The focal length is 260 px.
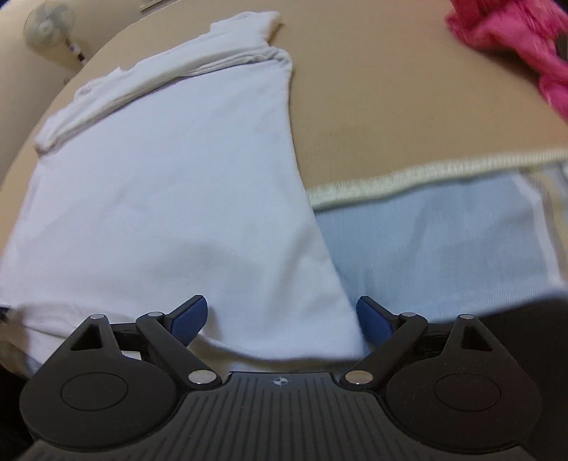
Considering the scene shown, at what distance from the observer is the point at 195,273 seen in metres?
0.17

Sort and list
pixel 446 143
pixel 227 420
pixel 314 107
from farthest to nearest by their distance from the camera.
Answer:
pixel 314 107
pixel 446 143
pixel 227 420

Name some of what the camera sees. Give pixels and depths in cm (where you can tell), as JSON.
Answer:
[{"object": "white shirt", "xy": [159, 176], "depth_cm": 20.8}, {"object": "crumpled pink garment", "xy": [514, 38]}, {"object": "standing fan", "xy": [49, 22]}, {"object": "light-blue cloth", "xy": [426, 241], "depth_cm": 15.3}]

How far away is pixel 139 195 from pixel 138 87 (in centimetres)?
18.4

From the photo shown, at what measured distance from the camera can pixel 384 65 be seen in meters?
0.24

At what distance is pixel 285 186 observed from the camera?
7.15 inches

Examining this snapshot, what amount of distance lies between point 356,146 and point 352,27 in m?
0.27

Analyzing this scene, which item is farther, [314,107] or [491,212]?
[314,107]

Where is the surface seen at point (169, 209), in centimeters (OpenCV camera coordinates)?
(-9.0, -2.4, 19.4)

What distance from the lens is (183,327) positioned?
10.3 cm

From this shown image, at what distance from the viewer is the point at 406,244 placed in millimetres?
155

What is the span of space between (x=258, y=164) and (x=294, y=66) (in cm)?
16.0

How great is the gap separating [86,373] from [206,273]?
12.2cm

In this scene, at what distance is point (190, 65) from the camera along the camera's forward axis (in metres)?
0.26

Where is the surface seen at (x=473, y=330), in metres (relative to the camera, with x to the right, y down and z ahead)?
(0.066, 0.032, 0.071)

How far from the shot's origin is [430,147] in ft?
0.58

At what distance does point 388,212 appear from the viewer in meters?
0.16

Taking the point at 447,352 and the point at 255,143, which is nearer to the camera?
the point at 447,352
